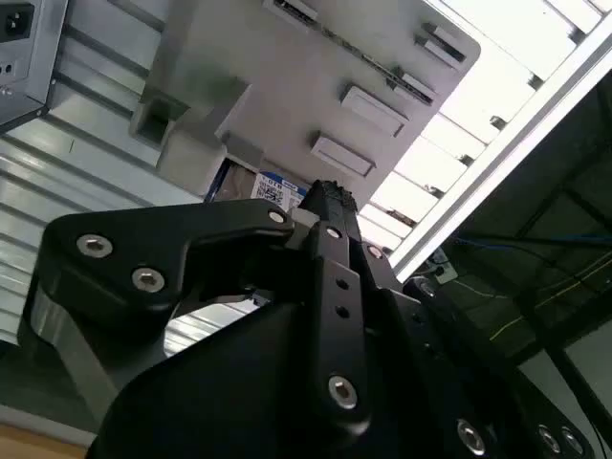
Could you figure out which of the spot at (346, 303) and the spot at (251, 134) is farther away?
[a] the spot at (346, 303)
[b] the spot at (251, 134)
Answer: b
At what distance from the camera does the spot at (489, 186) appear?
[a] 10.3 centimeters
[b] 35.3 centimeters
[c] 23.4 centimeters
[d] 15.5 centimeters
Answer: b
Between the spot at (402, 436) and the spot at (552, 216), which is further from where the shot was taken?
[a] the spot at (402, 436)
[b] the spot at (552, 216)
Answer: b
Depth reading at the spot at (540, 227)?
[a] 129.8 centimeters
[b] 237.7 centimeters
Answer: a
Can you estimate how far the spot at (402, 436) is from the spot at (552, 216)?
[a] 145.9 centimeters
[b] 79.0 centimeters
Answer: a
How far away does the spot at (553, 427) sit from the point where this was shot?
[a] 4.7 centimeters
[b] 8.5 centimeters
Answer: b
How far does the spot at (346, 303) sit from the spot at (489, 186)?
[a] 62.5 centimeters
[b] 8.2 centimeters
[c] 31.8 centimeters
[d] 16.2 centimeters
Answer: c
